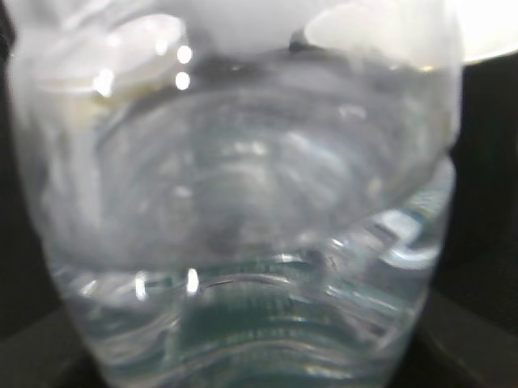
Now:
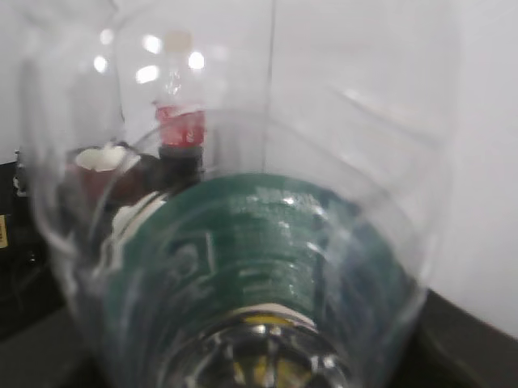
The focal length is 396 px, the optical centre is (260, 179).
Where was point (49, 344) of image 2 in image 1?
on the gripper
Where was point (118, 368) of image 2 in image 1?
on the gripper
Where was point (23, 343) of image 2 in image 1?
on the gripper
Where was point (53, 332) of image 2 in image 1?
on the gripper
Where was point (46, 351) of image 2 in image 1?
on the gripper
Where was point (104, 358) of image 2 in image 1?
on the gripper
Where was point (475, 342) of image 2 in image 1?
on the gripper
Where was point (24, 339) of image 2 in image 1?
on the gripper
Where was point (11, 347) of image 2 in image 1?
on the gripper
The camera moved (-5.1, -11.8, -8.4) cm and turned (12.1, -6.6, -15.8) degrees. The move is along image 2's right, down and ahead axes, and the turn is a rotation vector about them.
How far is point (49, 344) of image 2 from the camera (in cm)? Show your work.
Match in image 1: it moves with the camera, so can't triangulate
Depth: about 6.8 cm
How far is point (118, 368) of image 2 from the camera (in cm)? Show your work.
Match in image 1: it moves with the camera, so can't triangulate
Depth: about 7.7 cm
